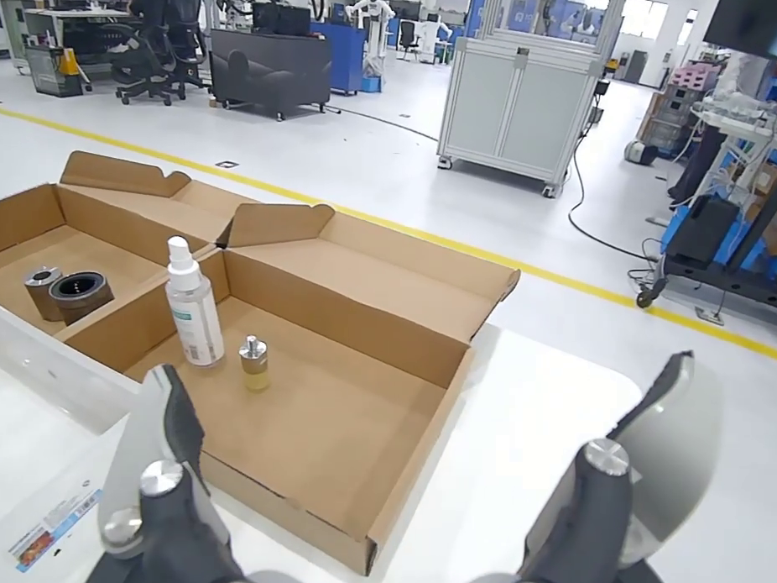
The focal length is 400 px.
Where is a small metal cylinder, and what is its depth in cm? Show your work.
Position in the image: (41, 290)
Endpoints: (42, 267), (43, 318)
Apparent size = √((43 − 42)² + (318 − 267)²) = 51 px
Actual size ≈ 5.7 cm
Distance from the camera = focal length × actual size / apparent size = 400 × 5.7 / 51 = 44.7 cm
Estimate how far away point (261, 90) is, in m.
3.126
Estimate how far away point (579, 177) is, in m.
2.998
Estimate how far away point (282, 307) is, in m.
0.485
